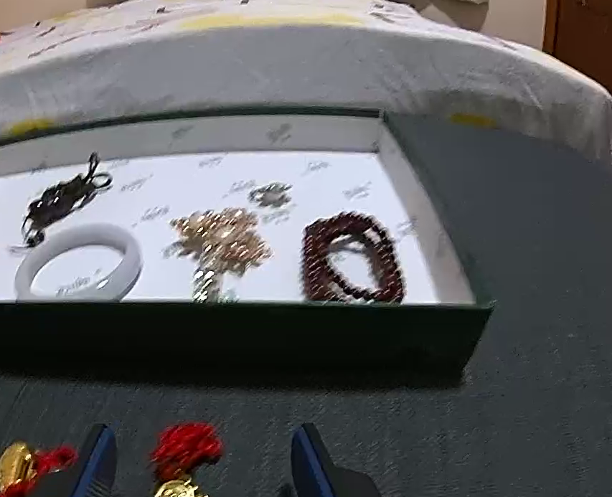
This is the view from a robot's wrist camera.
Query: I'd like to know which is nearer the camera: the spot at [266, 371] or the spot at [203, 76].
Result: That would be the spot at [266, 371].
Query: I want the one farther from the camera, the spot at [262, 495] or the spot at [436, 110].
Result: The farther one is the spot at [436, 110].
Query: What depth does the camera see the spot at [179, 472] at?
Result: About 12.3 cm.
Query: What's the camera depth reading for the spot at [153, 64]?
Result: Maybe 48.8 cm.
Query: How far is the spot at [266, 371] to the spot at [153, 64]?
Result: Around 45.4 cm.
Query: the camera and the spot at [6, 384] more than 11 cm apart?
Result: yes
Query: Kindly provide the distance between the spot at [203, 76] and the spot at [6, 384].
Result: roughly 43.6 cm
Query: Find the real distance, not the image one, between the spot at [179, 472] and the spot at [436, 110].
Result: That's roughly 50.4 cm.
